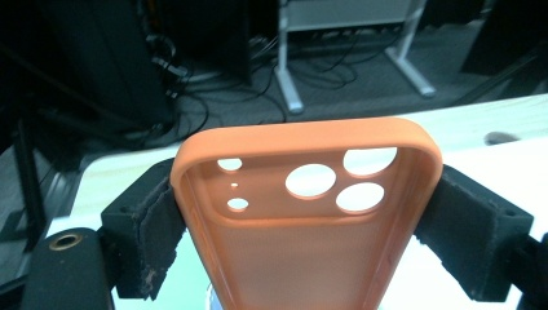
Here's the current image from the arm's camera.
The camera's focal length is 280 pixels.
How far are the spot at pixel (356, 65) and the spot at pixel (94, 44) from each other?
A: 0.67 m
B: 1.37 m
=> B
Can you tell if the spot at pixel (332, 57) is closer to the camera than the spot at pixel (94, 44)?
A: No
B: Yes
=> A
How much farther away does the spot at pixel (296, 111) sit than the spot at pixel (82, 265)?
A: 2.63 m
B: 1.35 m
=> B
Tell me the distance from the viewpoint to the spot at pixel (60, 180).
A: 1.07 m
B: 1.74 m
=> A
